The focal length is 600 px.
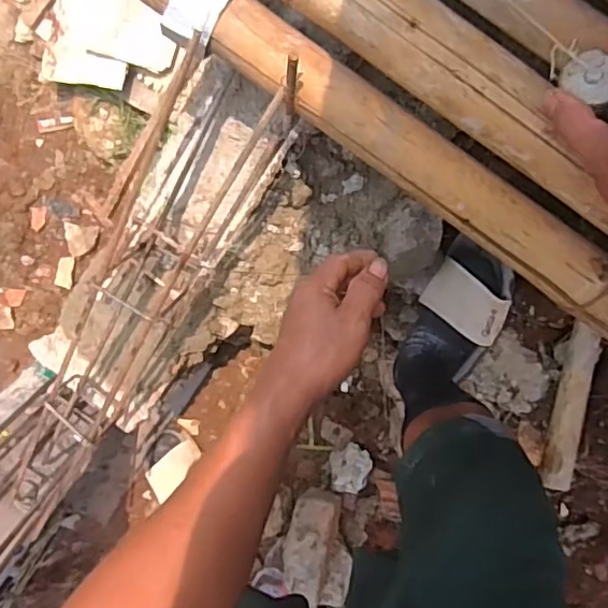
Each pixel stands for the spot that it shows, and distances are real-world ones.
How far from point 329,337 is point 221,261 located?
29.4 cm

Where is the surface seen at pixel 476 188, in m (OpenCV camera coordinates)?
(0.135, -0.095, 0.475)

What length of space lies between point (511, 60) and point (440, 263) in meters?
0.433

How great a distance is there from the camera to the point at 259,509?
1.218 ft

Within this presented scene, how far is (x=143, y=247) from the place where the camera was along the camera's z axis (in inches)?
25.27

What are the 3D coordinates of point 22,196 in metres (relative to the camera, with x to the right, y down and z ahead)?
(-0.632, -0.247, 1.279)

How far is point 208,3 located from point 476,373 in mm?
638

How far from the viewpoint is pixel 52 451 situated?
2.640 ft

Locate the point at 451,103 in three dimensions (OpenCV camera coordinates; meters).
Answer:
(0.108, -0.151, 0.436)

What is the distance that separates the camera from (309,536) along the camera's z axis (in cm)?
109.4

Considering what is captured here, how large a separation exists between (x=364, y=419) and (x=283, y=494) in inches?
8.41

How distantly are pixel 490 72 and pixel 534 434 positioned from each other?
22.84 inches

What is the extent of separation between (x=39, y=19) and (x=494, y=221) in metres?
1.169

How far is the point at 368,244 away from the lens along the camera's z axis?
71.6 centimetres

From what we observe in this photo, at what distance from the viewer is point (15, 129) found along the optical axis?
127.8 cm

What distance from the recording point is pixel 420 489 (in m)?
0.561

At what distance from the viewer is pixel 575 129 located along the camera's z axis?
0.383 meters

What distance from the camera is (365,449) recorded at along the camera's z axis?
1.131m
